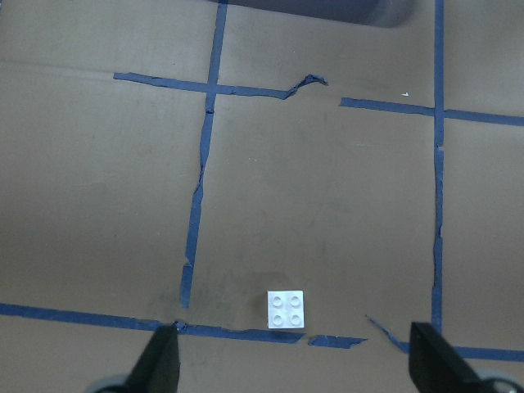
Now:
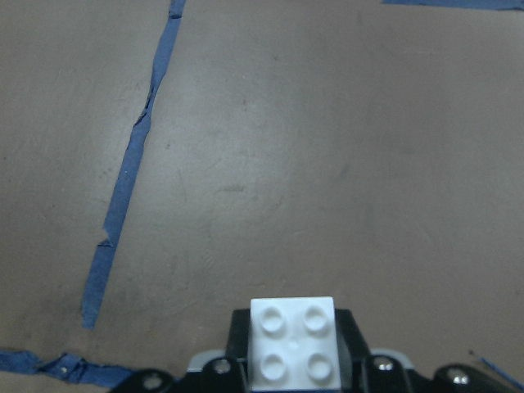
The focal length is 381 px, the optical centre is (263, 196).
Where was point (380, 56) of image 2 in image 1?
[335, 147]
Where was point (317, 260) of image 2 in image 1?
[296, 272]
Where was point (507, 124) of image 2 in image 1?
[400, 194]
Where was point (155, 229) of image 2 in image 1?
[213, 257]
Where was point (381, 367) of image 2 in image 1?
on the gripper
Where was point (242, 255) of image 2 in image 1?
[259, 270]
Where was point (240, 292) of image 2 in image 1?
[259, 289]
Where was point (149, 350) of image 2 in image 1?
[217, 318]
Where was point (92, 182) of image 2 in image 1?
[174, 230]
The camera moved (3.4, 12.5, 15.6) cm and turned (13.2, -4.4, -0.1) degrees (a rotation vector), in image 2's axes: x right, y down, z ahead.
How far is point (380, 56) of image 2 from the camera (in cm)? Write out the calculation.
Match in image 1: (335, 147)
Lens distortion: small
Without the rotation = (335, 147) rotated by (-13.2, 4.4, 0.1) degrees = (366, 235)
Shift in y = 235 - 56 = 179 px
Pixels from centre = 235 - 196 = 39 px
Depth = (focal length * move down - pixels from centre * move ahead) / shift = (381 * 12.5 - 39 * 15.6) / 179 = (4762.5 - 608.4) / 179 = 4154.1 / 179 = 23.2 cm
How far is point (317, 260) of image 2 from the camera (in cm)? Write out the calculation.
Match in image 1: (296, 272)
Lens distortion: small
Without the rotation = (296, 272) rotated by (-13.2, 4.4, 0.1) degrees = (329, 371)
Shift in y = 371 - 260 = 111 px
Pixels from centre = 371 - 196 = 175 px
Depth = (focal length * move down - pixels from centre * move ahead) / shift = (381 * 12.5 - 175 * 15.6) / 111 = (4762.5 - 2730) / 111 = 2032.5 / 111 = 18.3 cm
